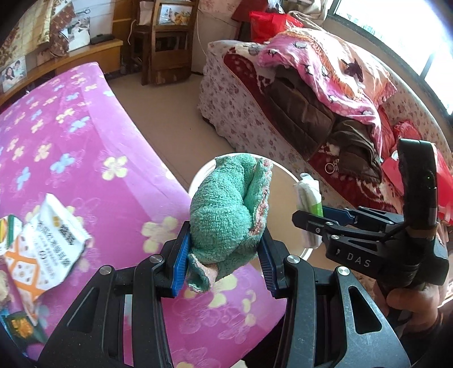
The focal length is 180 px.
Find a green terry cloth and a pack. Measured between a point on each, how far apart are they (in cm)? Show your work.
Green terry cloth: pixel (226, 206), depth ≈ 10.7 cm
Pack: pixel (310, 198), depth ≈ 16.4 cm
Offset in the image plane ≈ 8.7 cm
Depth offset = 16.4 - 10.7 = 5.7 cm
Distance = sqrt(offset in the image plane^2 + depth offset^2) = sqrt(8.7^2 + 5.7^2) = 10.4 cm
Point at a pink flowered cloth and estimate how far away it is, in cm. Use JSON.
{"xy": [84, 147], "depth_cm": 19.2}
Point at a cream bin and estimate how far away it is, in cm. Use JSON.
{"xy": [286, 181], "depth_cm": 38.9}
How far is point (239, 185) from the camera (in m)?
0.12
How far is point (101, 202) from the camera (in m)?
0.16
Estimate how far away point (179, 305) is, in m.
0.13
